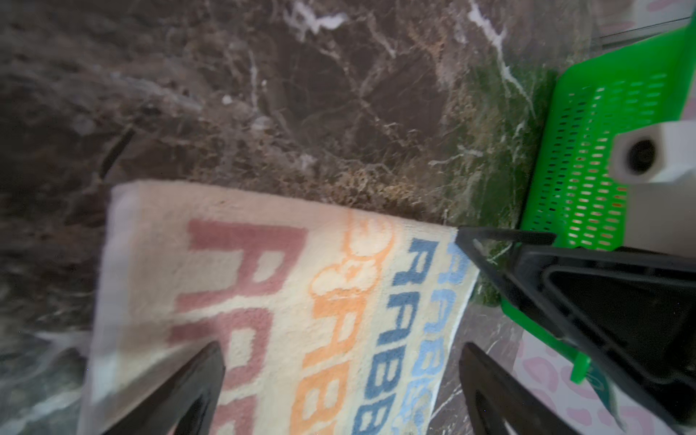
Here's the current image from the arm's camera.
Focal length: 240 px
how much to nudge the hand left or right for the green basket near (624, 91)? 28.0 cm to the right
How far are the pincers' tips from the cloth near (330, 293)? 4.0 cm
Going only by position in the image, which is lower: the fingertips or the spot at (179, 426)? the spot at (179, 426)
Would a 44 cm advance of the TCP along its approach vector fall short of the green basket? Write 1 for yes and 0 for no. 0
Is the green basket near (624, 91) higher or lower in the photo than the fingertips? higher
